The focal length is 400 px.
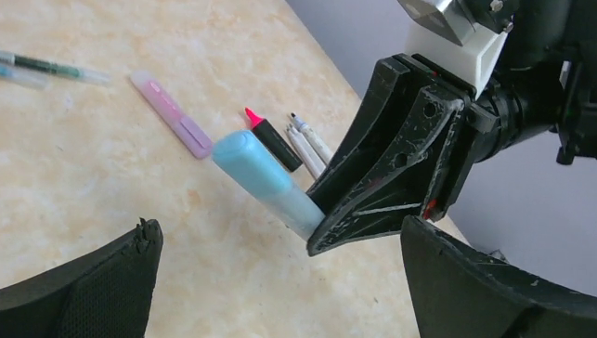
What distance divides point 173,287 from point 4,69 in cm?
24.3

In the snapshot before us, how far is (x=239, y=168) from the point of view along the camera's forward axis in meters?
0.189

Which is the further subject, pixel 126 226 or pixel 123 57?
pixel 123 57

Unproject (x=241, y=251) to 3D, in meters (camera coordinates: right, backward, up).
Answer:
(-0.056, -0.392, -0.081)

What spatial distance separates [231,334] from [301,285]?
9.8 cm

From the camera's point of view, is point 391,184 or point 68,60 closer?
point 391,184

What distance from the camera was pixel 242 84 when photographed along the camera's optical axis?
0.545m

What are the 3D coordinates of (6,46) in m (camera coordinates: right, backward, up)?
(-0.271, -0.360, 0.113)

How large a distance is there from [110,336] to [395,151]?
17.9 centimetres

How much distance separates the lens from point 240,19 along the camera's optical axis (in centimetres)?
64.1

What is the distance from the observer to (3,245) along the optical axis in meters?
0.271

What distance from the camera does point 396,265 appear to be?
0.527 metres

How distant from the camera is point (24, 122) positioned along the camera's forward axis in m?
0.330

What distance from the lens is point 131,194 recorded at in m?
0.353

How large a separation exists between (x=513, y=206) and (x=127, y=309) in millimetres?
709

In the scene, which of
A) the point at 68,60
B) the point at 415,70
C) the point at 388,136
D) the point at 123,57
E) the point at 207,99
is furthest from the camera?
the point at 207,99

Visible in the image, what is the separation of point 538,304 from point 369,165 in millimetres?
189

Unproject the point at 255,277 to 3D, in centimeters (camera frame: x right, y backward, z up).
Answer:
(-4.2, -38.4, -10.4)

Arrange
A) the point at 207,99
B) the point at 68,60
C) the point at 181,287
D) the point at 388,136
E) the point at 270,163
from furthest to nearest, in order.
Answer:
the point at 207,99 → the point at 68,60 → the point at 181,287 → the point at 388,136 → the point at 270,163

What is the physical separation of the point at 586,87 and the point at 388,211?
15.2 centimetres

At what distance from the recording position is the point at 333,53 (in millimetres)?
816

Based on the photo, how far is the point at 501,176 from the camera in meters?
0.689

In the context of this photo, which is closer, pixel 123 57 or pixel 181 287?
pixel 181 287
